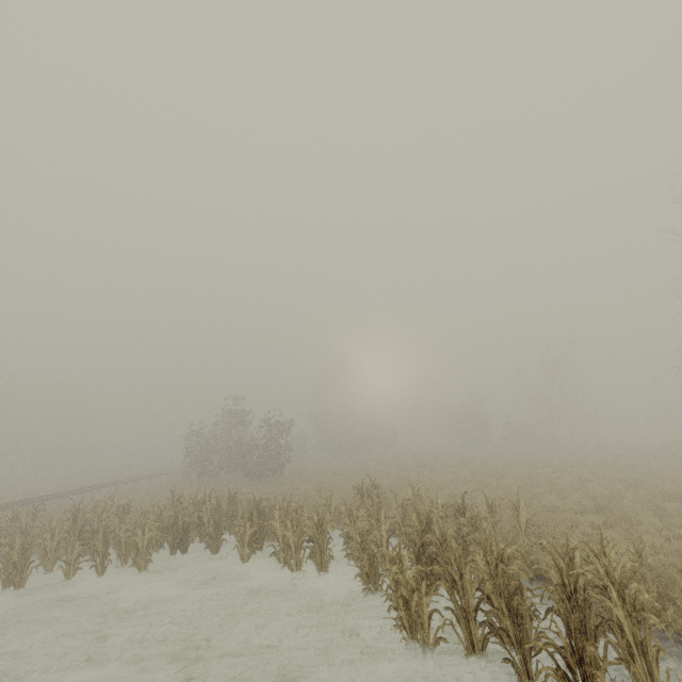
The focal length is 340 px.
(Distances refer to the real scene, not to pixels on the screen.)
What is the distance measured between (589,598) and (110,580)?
493 inches

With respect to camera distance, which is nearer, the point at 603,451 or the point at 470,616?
the point at 470,616

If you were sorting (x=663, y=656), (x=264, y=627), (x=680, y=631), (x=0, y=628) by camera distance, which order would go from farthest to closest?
(x=0, y=628), (x=264, y=627), (x=680, y=631), (x=663, y=656)

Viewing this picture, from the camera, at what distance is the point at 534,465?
22.8m

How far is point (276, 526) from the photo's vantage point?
10.2m

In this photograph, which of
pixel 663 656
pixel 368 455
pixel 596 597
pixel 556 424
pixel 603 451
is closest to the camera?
pixel 596 597

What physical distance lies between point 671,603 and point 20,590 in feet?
51.7

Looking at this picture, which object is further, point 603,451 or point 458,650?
point 603,451

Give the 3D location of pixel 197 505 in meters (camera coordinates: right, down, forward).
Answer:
(-5.51, 6.33, 13.10)

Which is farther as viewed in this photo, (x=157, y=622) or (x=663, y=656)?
(x=157, y=622)

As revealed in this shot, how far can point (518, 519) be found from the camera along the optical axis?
8828 millimetres

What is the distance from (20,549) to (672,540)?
1770cm

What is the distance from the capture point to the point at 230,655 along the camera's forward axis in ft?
22.0

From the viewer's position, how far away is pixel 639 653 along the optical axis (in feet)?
14.6

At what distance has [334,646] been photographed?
677 centimetres

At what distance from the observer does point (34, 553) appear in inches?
521

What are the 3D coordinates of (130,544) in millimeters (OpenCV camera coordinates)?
(-6794, 6553, 11008)

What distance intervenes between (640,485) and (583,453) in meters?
14.1
